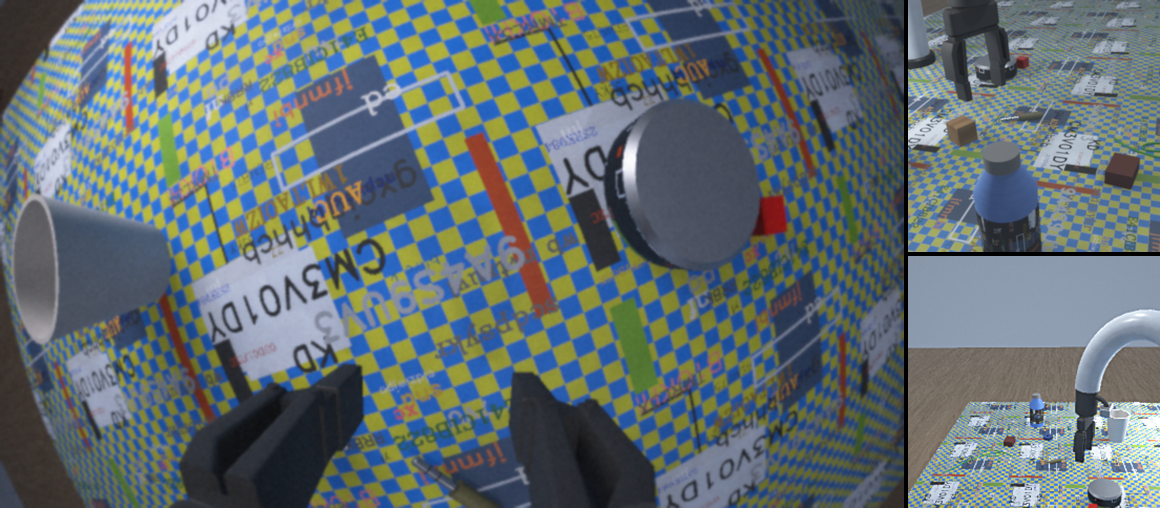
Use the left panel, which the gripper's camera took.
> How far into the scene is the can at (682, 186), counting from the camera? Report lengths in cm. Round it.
approximately 14 cm
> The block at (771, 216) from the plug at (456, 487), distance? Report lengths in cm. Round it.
approximately 23 cm
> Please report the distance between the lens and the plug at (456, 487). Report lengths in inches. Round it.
approximately 7 in
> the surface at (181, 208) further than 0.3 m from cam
no
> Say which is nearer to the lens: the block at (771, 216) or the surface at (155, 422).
the block at (771, 216)
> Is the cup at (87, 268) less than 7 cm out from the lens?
no
